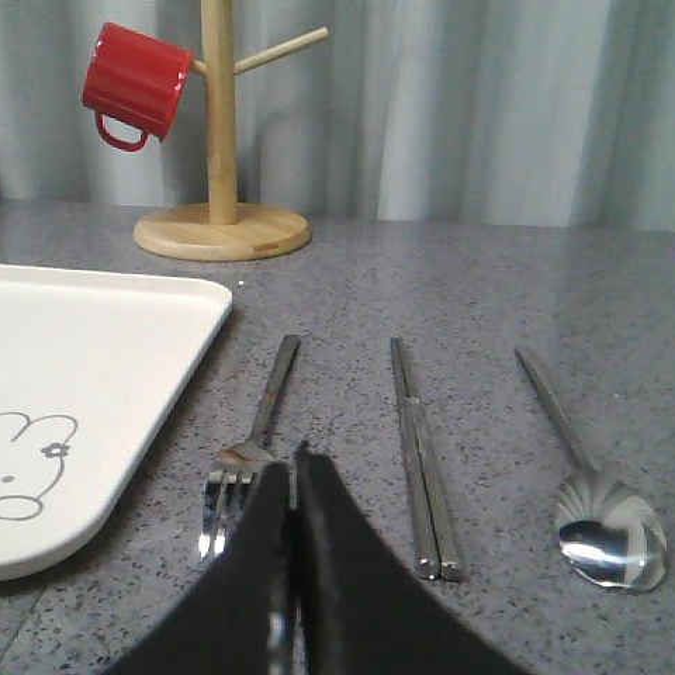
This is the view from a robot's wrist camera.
Relative to my fingers, the fork located at 238,464 is on my left.
In the tool frame, the spoon located at 613,542 is offset from the fingertips by 4.3 inches to the right, 3.3 inches down and 3.9 inches forward.
The slim shiny silver utensil located at 438,558 appears at a camera distance of 9.2 inches.
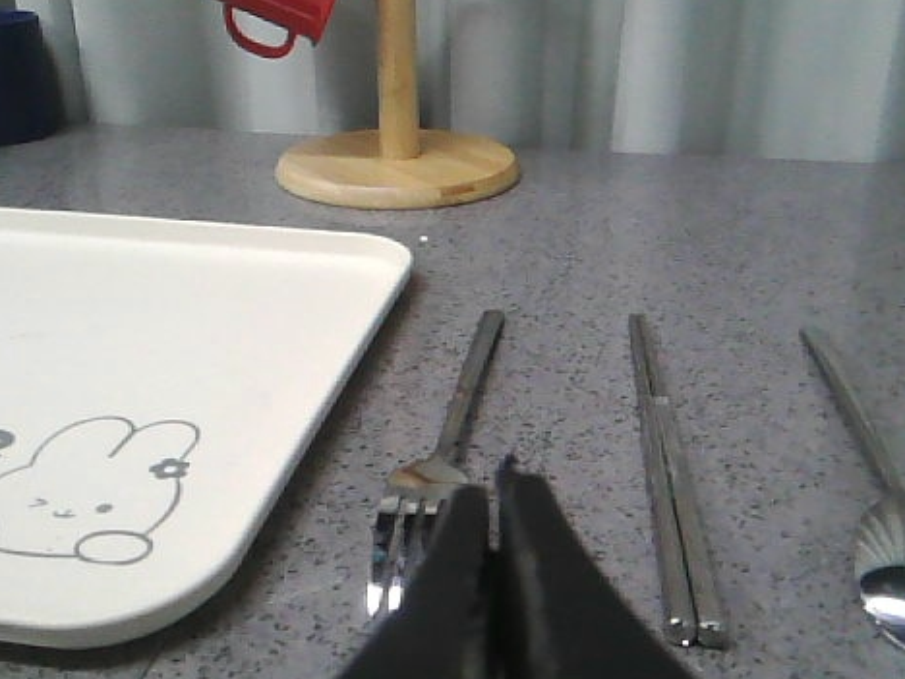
Relative to my fingers, the slim shiny silver utensil located at 693,608 is on my right.
The slim shiny silver utensil located at 693,608 appears at a camera distance of 9.4 inches.
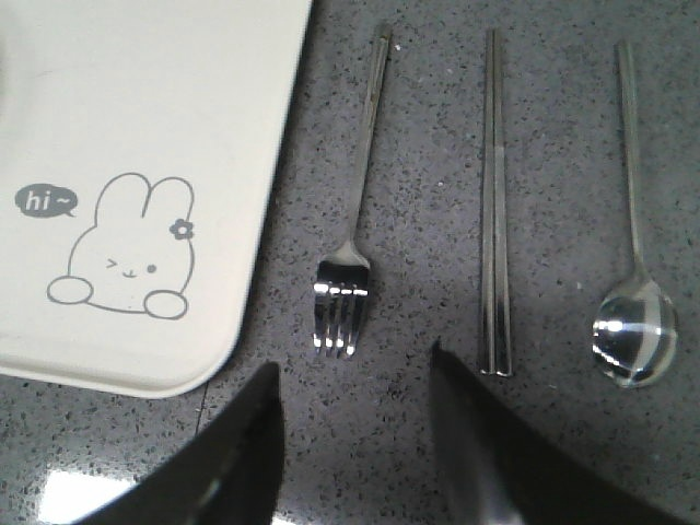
Relative to my fingers, the spoon located at 636,336 is on my right.
The fork located at 341,287 appears at a camera distance of 9.5 inches.
